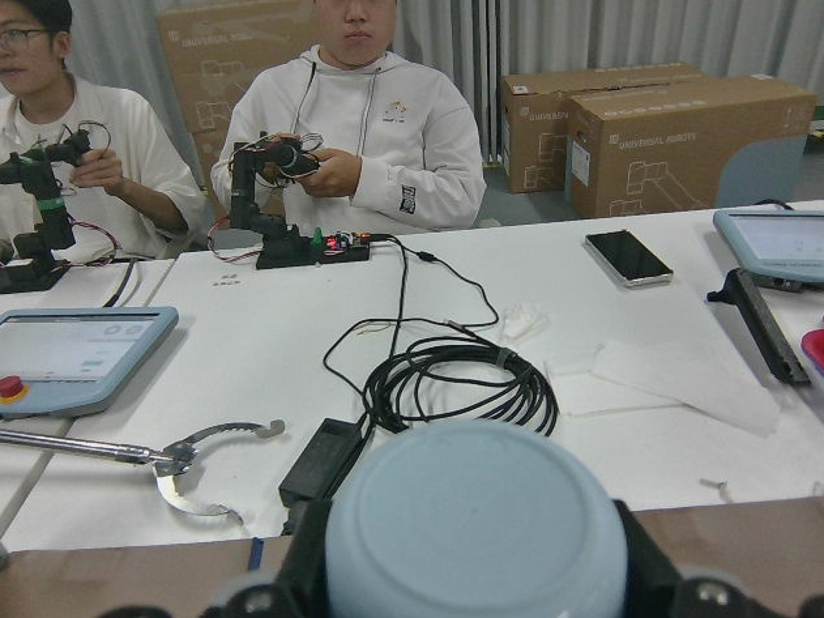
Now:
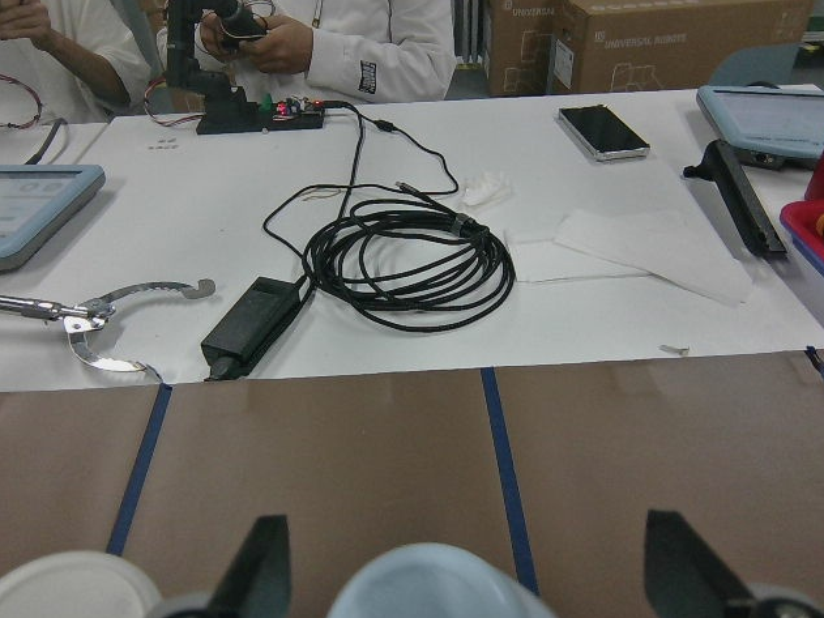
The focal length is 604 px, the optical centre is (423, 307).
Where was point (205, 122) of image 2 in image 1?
[263, 257]
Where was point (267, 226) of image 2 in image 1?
[326, 362]
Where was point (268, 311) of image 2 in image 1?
[336, 453]
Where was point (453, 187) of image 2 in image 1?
[494, 318]
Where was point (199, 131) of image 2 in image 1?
[258, 266]
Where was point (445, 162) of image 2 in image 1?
[485, 292]
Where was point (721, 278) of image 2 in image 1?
[751, 408]
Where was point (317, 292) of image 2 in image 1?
[377, 428]
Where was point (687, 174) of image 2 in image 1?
[710, 299]
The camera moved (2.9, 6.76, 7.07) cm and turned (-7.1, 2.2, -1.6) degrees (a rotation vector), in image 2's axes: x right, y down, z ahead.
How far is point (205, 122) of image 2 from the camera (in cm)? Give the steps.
Match in image 1: (263, 257)
Lens distortion: small
Corrected for the turn = (263, 257) rotated by (7.1, -2.2, 1.6) degrees = (237, 175)
Disparity in y = 175 - 122 = 53 px
Pixels from centre = 175 - 307 = -132 px
Depth = (focal length * move down - pixels from centre * move ahead) / disparity = (604 * 6.76 - (-132) * 7.07) / 53 = (4083.04 - (-933.24)) / 53 = 5016.28 / 53 = 94.6 cm
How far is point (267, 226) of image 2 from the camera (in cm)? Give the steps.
Match in image 1: (326, 362)
Lens distortion: small
Corrected for the turn = (326, 362) rotated by (7.1, -2.2, 1.6) degrees = (302, 284)
Disparity in y = 284 - 226 = 58 px
Pixels from centre = 284 - 307 = -23 px
Depth = (focal length * move down - pixels from centre * move ahead) / disparity = (604 * 6.76 - (-23) * 7.07) / 58 = (4083.04 - (-162.61)) / 58 = 4245.65 / 58 = 73.2 cm
